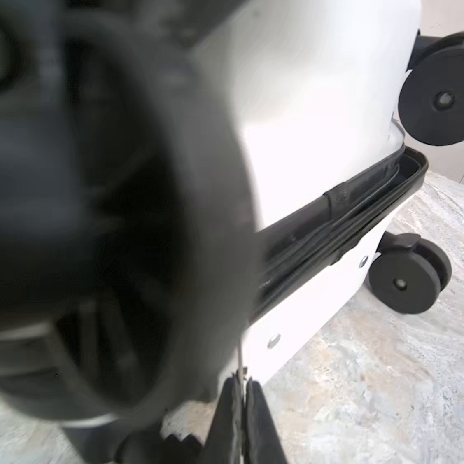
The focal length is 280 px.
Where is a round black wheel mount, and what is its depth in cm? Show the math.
Position in the image: (402, 276)
Edge pixels: (387, 305), (422, 256)
Size in pixels = sqrt((422 - 387)^2 + (305 - 256)^2) = 60 px
Actual size: about 5.7 cm
Depth = focal length * actual size / size in pixels = 280 * 5.7 / 60 = 26.6 cm
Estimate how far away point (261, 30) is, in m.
0.075
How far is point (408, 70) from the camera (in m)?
0.166
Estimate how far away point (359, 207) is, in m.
0.155
